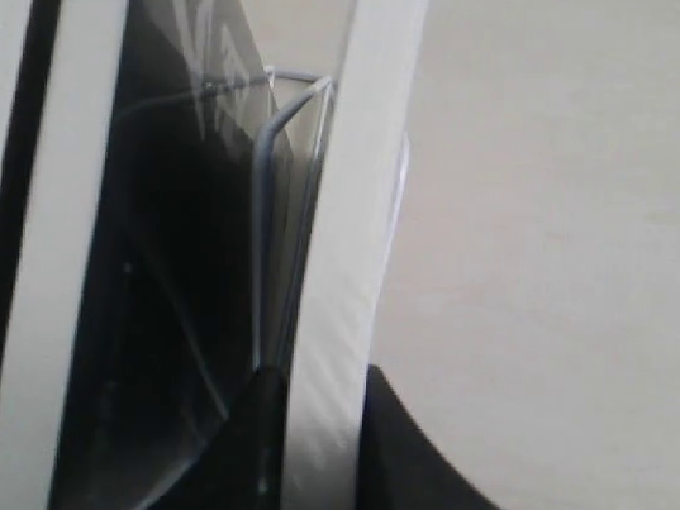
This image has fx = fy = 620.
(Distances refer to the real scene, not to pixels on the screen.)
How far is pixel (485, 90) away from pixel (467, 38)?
~3.0 cm
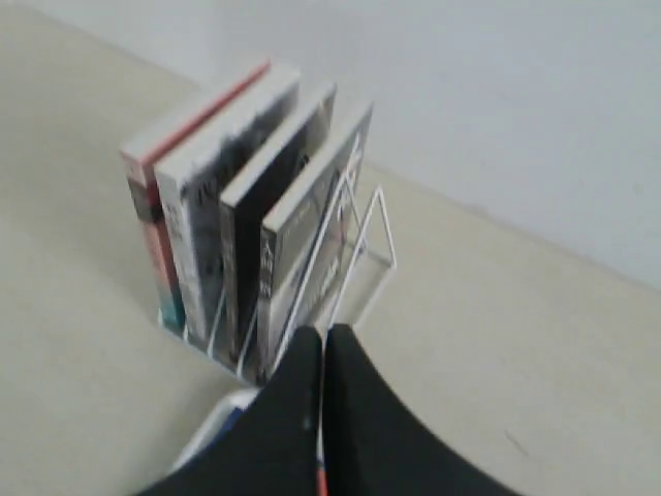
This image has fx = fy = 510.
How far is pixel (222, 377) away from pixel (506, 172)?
~36.5 cm
